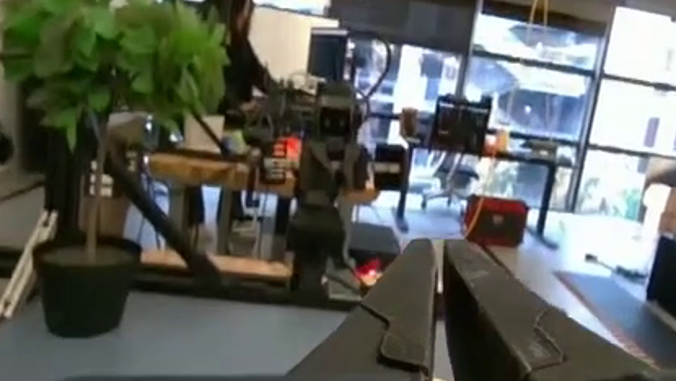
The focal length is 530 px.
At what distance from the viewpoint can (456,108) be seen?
15.235ft

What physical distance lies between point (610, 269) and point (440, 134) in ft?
6.25

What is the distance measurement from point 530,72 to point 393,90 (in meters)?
1.36

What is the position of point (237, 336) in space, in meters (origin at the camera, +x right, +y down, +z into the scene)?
(-0.132, 0.193, 0.726)

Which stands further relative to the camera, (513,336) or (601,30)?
(601,30)

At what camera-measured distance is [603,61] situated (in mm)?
4963

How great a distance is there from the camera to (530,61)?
16.541 ft

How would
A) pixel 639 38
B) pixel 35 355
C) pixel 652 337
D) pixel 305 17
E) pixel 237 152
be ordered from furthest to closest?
1. pixel 639 38
2. pixel 305 17
3. pixel 652 337
4. pixel 237 152
5. pixel 35 355

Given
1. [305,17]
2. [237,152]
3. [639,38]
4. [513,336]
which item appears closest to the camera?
[513,336]

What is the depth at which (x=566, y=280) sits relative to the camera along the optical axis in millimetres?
4119

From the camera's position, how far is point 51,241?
2.336 feet

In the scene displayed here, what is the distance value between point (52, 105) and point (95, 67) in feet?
0.24

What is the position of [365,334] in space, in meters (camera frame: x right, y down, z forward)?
(0.004, 0.018, 0.068)

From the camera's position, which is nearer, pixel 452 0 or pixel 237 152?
pixel 237 152

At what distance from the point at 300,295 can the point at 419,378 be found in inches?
31.50

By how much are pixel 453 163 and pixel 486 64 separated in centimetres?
101.5

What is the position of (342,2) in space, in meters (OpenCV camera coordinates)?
(0.055, -1.767, 5.010)

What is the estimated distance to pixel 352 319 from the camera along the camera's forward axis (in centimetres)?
7.3

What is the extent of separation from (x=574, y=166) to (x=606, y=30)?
1372 mm

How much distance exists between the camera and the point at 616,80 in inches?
196.44

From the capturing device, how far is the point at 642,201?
16.663 ft

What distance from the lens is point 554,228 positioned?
525.6 centimetres

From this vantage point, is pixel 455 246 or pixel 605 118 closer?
pixel 455 246
